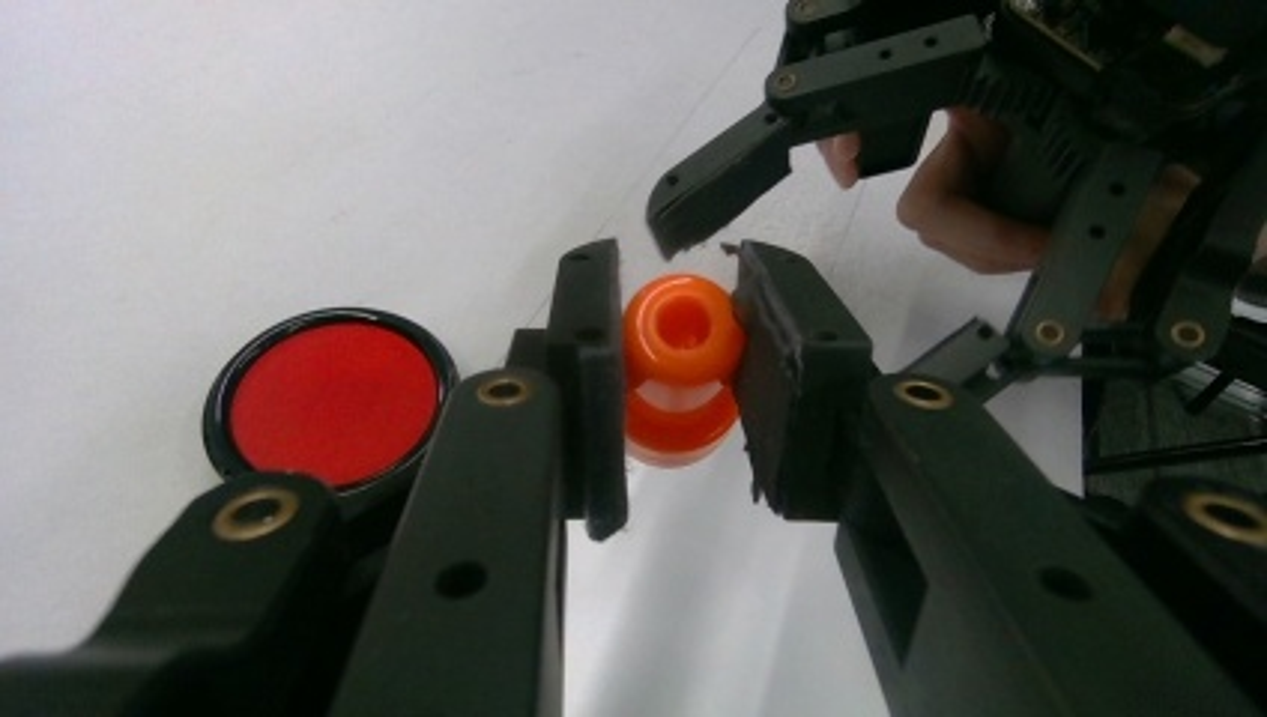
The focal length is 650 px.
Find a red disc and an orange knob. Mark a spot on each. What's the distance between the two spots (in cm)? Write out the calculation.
Red disc: at (336, 395), depth ≈ 18.6 cm
Orange knob: at (682, 336), depth ≈ 10.8 cm
Offset across the image ≈ 9.5 cm
Depth offset = 18.6 − 10.8 = 7.8 cm
Distance = √(offset across the image² + depth offset²) = √(9.5² + 7.8²) = 12.3 cm
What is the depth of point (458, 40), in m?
0.329
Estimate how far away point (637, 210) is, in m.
0.275
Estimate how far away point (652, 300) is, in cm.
10.5
